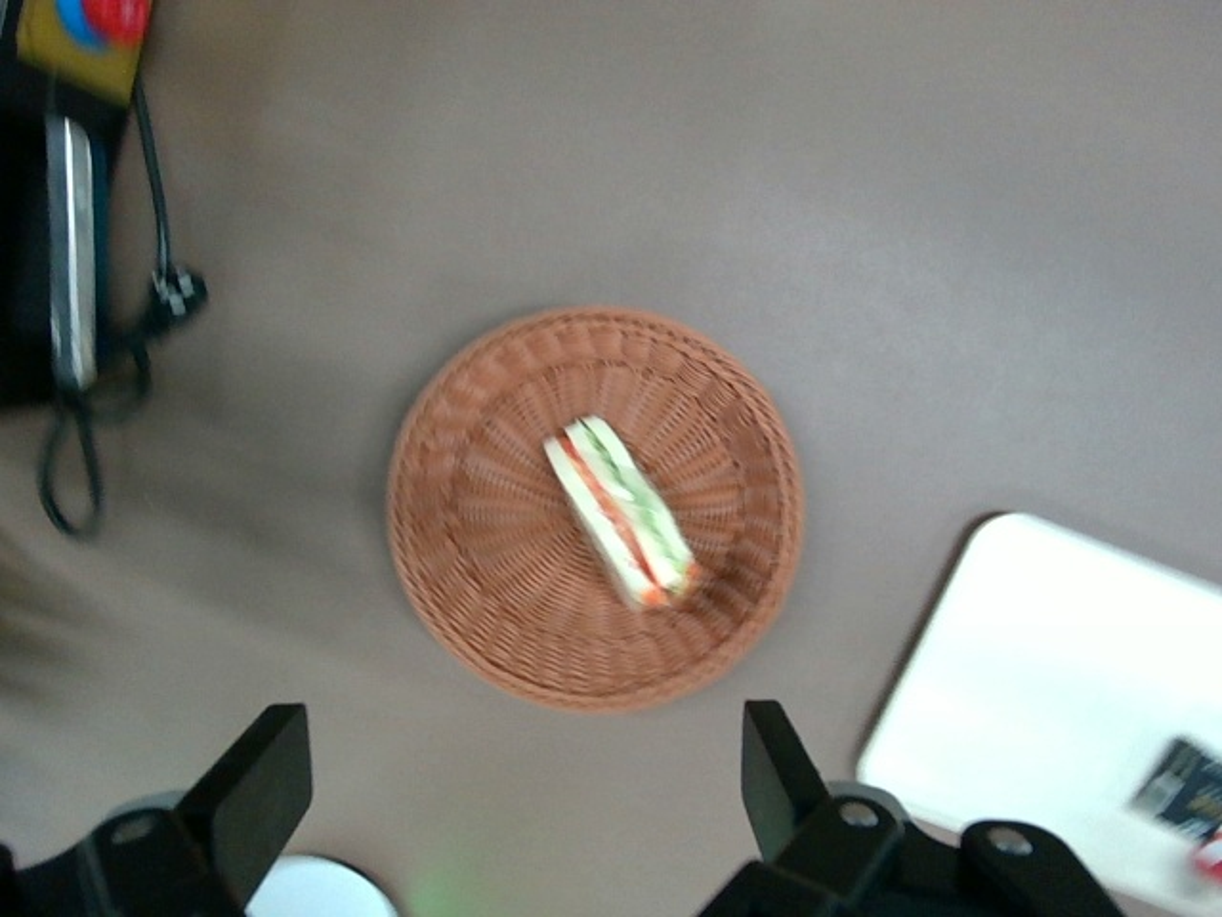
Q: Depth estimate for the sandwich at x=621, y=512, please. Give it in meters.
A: Approx. 0.490 m.
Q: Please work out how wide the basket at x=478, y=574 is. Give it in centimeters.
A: Approx. 29.2 cm.
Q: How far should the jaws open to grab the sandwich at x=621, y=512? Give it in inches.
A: Approx. 2.1 in.
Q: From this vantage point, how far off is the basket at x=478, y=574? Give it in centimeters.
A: Approx. 57.1 cm.
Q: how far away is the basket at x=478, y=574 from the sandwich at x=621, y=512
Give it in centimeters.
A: Approx. 14.6 cm.
